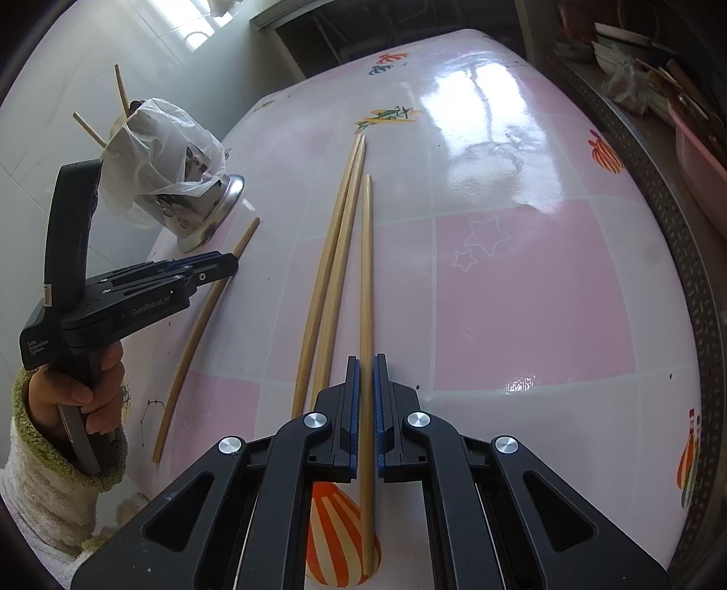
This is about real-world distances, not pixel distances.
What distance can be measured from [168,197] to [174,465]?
0.25 metres

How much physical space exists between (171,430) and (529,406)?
24.8 cm

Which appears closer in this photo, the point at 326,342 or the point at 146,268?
the point at 326,342

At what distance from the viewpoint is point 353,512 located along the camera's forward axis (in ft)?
0.33

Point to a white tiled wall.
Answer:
[68,68]

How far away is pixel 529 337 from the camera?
106 millimetres

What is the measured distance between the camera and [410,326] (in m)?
0.13

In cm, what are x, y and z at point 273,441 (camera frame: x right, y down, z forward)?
(-2.8, 4.1, 6.9)

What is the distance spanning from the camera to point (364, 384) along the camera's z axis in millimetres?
123

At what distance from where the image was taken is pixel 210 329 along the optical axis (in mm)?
193

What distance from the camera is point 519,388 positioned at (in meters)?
0.10

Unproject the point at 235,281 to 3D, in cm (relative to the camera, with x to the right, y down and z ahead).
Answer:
(-10.9, -1.4, 20.4)

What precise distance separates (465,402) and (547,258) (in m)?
0.08

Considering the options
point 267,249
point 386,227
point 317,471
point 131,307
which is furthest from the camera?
point 267,249

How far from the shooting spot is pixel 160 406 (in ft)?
0.60

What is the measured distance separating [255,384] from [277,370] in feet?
0.06

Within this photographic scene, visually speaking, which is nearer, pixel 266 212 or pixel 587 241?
pixel 587 241

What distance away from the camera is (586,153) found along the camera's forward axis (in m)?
0.13
